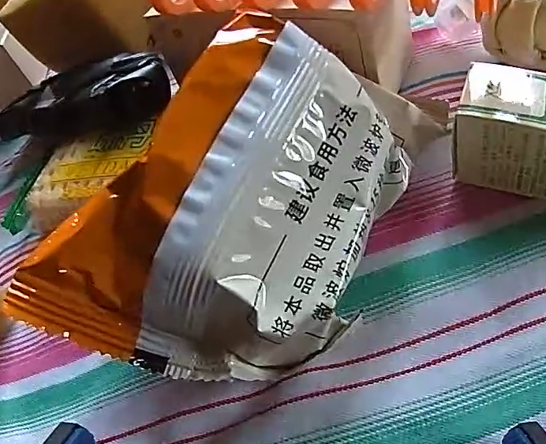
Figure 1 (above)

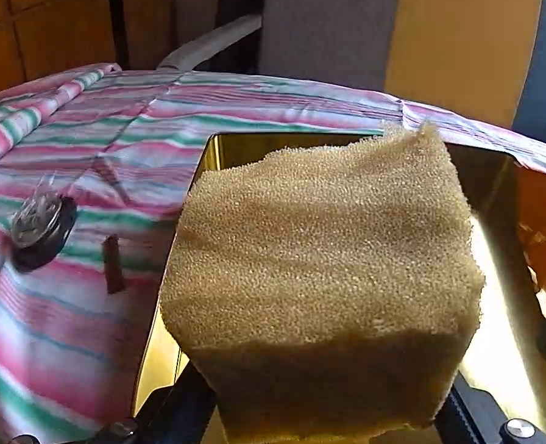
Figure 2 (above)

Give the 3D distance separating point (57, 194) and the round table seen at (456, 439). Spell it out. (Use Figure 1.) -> Seventeen centimetres.
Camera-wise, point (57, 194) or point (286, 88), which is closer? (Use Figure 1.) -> Point (286, 88).
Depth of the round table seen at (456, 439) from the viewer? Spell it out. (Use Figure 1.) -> Ten centimetres.
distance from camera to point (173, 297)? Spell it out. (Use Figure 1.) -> Eleven centimetres.
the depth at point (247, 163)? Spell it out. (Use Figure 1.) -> Eleven centimetres.
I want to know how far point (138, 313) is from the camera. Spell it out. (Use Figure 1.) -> Eleven centimetres.
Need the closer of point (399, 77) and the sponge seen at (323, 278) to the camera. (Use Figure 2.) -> The sponge seen at (323, 278).
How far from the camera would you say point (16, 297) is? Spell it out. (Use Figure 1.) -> Eleven centimetres.
